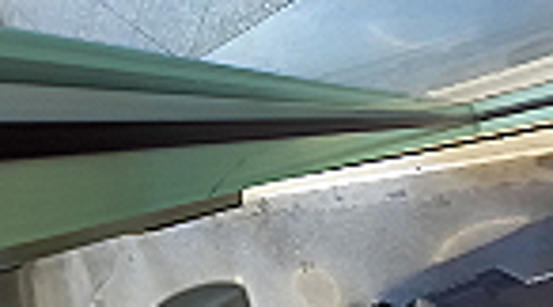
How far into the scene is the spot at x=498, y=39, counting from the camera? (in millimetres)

921 mm

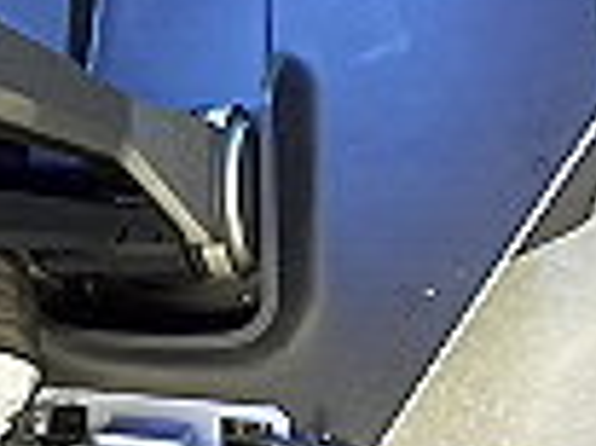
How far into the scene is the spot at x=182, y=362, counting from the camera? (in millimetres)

375 mm

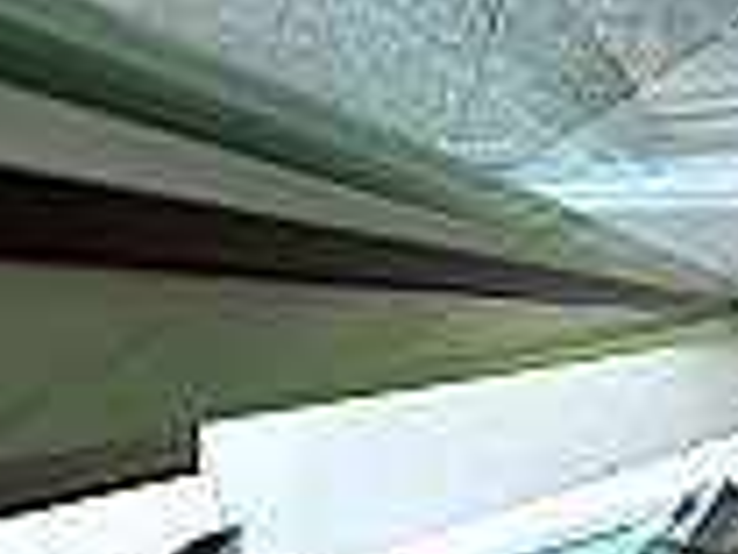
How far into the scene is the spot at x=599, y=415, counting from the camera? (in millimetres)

978 mm

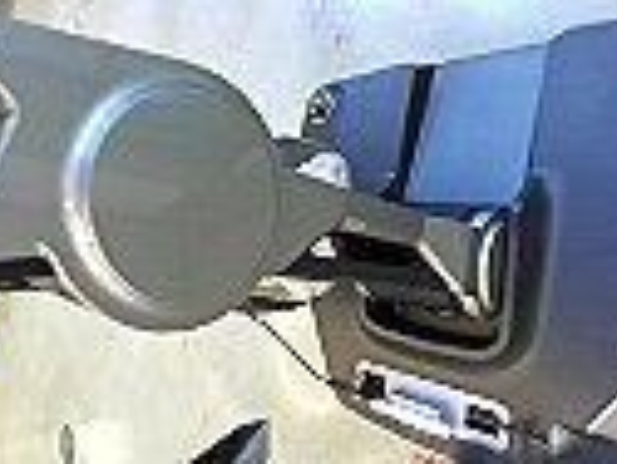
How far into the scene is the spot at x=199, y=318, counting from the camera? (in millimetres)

249 mm

